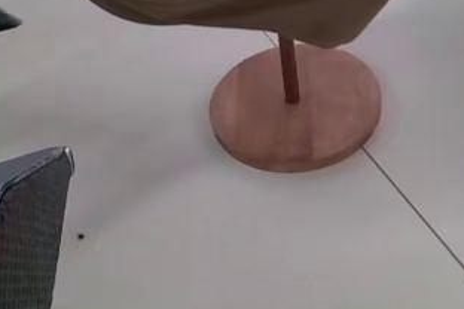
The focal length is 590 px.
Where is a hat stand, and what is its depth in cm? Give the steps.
Position in the image: (295, 109)
Edges: (215, 89), (374, 127)
Span in the image = √((374 − 215)² + (127 − 89)²) = 163 px
True span ≈ 14.0 cm
Depth = focal length × true span / span in the image = 590 × 14.0 / 163 = 50.7 cm
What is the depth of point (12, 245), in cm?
7.5
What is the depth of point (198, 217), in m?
0.436
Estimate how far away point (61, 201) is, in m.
0.099
